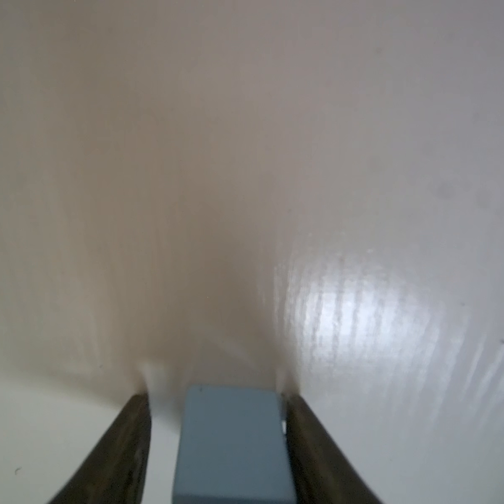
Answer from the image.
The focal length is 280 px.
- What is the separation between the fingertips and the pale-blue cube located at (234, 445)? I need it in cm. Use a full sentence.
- The pale-blue cube located at (234, 445) sits 2.0 centimetres from the gripper's fingertips.
